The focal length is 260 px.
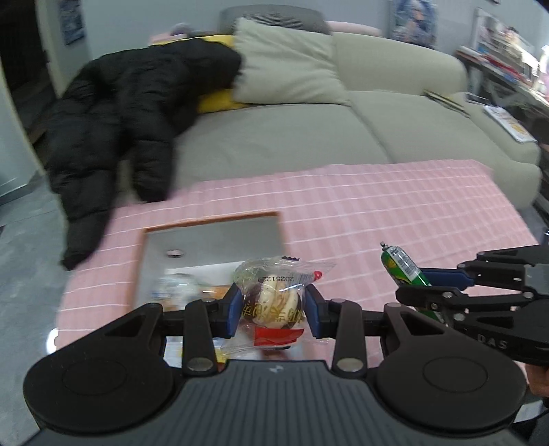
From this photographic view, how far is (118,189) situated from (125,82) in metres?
0.33

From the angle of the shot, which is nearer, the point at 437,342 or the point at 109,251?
the point at 437,342

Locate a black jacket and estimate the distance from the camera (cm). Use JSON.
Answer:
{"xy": [130, 113], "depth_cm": 52.5}

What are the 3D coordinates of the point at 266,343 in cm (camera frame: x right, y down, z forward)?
(-0.5, 6.2, 13.1)

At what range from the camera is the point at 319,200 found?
21.33 inches

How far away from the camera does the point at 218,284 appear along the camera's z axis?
41.6cm

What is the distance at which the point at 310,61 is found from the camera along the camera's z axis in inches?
32.74

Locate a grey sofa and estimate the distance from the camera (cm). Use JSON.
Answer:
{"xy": [309, 137], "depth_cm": 70.7}

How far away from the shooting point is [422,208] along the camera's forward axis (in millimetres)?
524

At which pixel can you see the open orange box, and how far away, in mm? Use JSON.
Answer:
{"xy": [213, 237], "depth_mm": 386}

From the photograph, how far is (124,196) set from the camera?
56.8 centimetres

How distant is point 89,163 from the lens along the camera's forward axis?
0.48 m

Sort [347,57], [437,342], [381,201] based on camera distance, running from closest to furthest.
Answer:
1. [437,342]
2. [381,201]
3. [347,57]

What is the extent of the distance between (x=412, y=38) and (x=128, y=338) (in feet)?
5.41

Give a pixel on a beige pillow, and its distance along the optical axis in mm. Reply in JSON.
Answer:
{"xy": [288, 65], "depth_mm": 802}

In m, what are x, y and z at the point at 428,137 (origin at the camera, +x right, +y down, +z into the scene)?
(0.540, -0.327, 0.750)

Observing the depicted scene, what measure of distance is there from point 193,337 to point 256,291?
0.214 feet

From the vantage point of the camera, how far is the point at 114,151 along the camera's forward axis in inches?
20.27

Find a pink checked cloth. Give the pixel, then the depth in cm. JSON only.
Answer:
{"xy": [377, 213], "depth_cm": 51.6}

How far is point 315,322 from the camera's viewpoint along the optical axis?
4.20 inches

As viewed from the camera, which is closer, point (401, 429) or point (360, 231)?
point (401, 429)

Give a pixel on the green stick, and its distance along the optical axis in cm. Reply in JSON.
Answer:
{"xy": [403, 269], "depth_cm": 19.7}

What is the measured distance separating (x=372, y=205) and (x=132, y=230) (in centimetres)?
52.6
